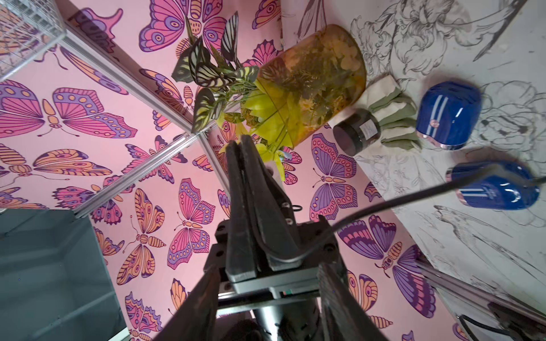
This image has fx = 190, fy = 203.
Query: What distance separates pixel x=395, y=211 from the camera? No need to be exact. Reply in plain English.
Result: Its depth is about 0.52 metres.
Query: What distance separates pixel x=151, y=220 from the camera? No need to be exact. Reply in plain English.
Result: Its depth is about 0.73 metres.
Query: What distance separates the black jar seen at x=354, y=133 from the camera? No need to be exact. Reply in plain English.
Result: Its depth is about 0.36 metres.
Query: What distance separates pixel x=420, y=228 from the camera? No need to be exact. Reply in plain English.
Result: Its depth is about 0.45 metres.
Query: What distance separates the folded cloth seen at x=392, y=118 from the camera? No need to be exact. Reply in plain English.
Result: Its depth is about 0.32 metres.
